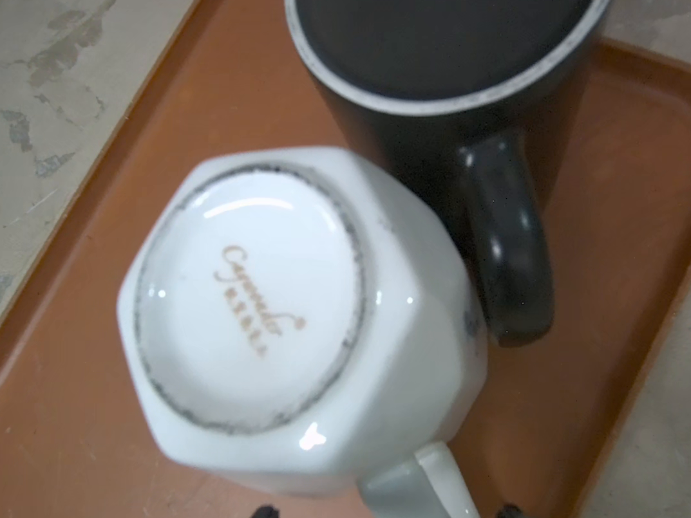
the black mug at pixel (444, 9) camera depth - 10.2 centimeters.
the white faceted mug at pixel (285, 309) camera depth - 7.9 centimeters.
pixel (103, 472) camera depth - 21.0 centimeters.
